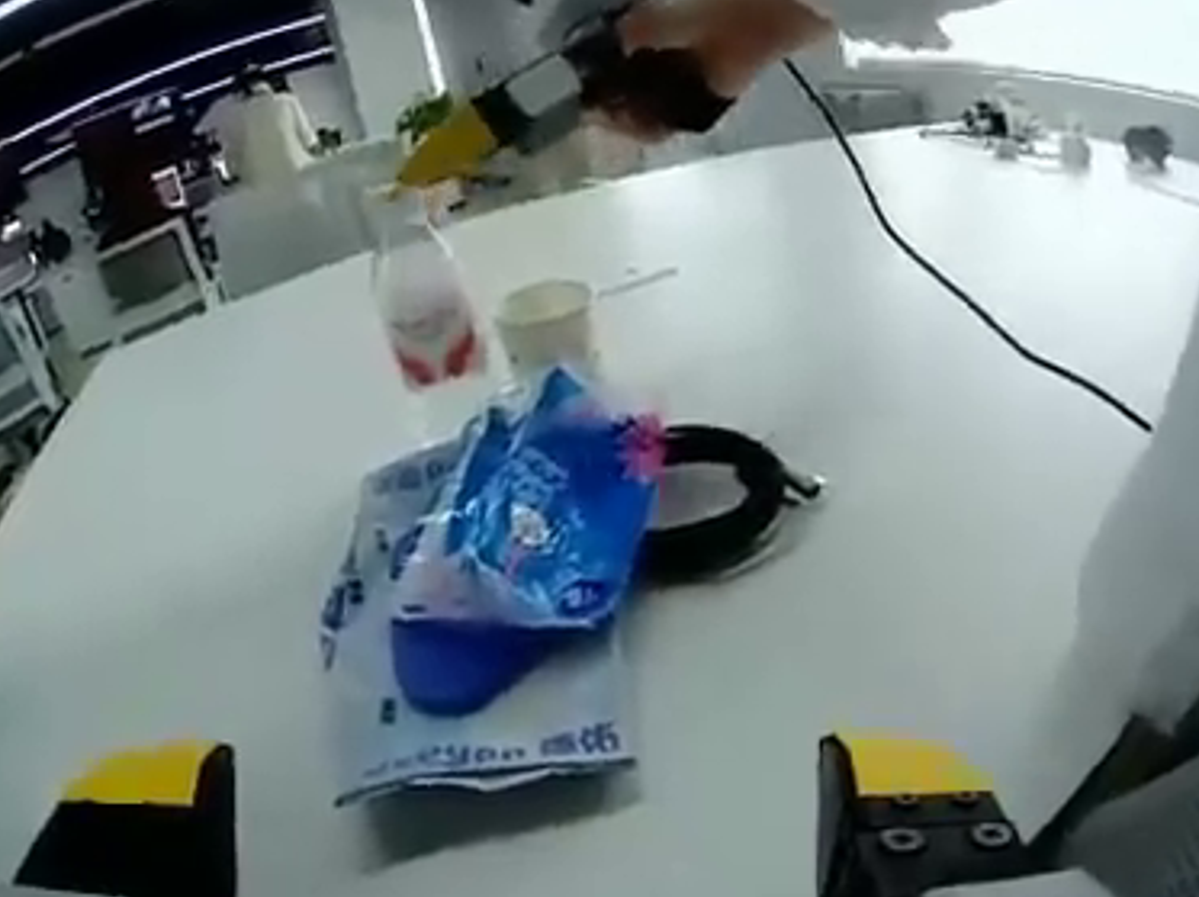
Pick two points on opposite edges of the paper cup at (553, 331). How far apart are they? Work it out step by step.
Physical size ≈ 5.5 cm
Endpoints: (500, 336), (593, 329)
Size in the image = sqrt((593 - 500)^2 + (336 - 329)^2) = 93 px
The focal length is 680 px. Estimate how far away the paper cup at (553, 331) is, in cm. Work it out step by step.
Distance from the camera = focal length * physical size / size in the image = 680 * 5.5 / 93 = 40.2 cm
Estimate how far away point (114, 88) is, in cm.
444.8
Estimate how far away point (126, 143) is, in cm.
268.9
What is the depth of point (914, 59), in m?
2.041
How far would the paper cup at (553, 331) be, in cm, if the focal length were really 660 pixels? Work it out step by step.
Distance from the camera = focal length * physical size / size in the image = 660 * 5.5 / 93 = 39.0 cm
